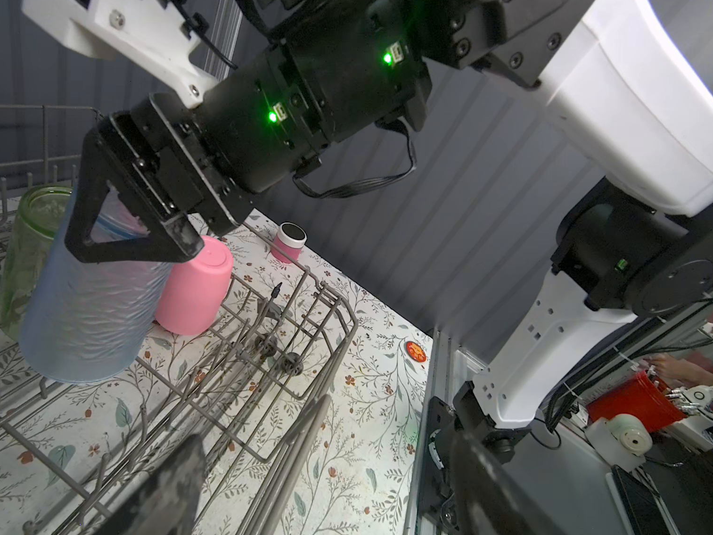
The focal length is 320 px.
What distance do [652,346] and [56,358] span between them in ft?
2.899

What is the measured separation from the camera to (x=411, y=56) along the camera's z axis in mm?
150

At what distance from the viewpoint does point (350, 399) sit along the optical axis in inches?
19.66

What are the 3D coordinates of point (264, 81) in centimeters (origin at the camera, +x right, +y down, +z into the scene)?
(-4.5, -8.3, 14.8)

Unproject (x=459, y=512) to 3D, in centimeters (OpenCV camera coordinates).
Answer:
(2.8, 6.3, 9.0)

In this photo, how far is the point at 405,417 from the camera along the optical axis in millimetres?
534

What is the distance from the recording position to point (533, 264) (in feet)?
2.197

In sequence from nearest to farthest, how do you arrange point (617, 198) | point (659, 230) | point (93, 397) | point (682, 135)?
point (682, 135), point (659, 230), point (617, 198), point (93, 397)

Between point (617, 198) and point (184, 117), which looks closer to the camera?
point (184, 117)

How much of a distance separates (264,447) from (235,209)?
32.6 centimetres

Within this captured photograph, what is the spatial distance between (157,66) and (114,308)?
14.3 centimetres

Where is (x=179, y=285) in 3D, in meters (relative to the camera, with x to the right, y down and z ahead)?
(-0.202, 0.019, 0.342)

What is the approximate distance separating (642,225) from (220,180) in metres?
0.315

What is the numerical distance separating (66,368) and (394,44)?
284mm

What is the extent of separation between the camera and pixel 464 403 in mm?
454

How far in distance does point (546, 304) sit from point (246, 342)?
0.380 metres

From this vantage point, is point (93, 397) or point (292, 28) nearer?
point (292, 28)

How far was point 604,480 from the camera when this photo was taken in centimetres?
68.7

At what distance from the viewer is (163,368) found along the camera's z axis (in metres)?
0.379

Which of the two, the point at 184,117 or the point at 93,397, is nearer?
the point at 184,117

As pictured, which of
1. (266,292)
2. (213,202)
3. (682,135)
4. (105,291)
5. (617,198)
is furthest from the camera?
(266,292)

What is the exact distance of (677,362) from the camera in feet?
2.669

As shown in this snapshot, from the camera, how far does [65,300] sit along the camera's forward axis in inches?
7.34
